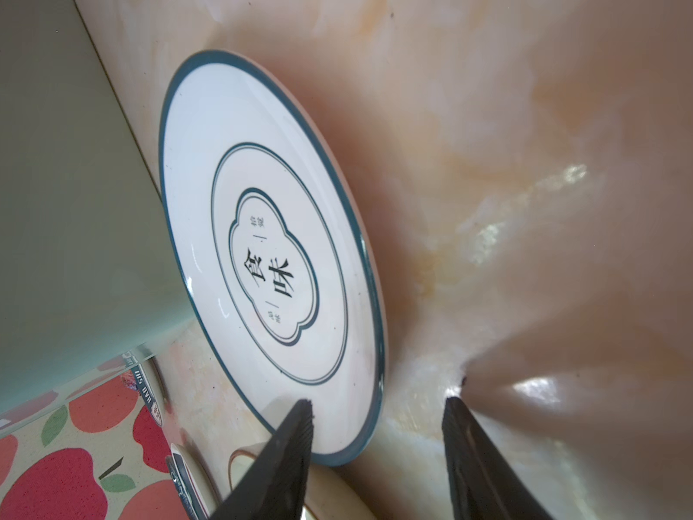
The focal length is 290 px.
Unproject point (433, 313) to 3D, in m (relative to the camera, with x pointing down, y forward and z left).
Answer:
(0.016, 0.096, -0.030)

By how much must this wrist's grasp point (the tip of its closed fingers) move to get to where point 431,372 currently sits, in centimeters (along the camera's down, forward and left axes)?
(-0.9, 0.8, -2.2)

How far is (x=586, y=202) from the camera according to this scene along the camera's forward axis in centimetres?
5.8

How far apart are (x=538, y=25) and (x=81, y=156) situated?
0.30 meters

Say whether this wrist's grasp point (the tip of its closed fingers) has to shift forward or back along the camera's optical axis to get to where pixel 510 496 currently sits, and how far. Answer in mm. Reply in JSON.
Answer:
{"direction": "back", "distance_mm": 39}

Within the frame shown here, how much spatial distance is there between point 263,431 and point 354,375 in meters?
0.17

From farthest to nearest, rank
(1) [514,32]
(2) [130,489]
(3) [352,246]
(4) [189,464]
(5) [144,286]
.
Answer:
(2) [130,489] > (4) [189,464] > (5) [144,286] > (3) [352,246] > (1) [514,32]

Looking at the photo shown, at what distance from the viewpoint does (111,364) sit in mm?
255

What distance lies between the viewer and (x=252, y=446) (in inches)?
7.51

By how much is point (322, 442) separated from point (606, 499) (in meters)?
0.11

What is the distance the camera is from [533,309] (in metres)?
0.07

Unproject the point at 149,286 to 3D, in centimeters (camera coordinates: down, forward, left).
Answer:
(1.8, 23.8, 14.7)

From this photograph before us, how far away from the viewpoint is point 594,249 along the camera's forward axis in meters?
0.06

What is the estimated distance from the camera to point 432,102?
0.08 m

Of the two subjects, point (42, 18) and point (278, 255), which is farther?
point (42, 18)

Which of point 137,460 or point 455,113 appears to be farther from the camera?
point 137,460

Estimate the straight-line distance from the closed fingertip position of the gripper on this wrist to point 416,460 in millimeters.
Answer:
46

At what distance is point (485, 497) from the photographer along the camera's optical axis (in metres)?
0.06

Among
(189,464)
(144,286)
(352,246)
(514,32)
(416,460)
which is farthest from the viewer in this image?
(189,464)

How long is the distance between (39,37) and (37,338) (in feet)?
0.72

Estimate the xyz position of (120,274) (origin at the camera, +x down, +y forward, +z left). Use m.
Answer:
(0.009, 0.230, 0.161)

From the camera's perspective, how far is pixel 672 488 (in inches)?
2.42

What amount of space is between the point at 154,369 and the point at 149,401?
0.14 meters

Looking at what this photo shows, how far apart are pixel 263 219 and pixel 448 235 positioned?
94 millimetres

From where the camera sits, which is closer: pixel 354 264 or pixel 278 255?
pixel 354 264

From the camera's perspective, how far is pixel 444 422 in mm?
88

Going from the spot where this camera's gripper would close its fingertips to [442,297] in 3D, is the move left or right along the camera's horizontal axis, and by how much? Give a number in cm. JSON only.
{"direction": "right", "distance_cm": 2.2}
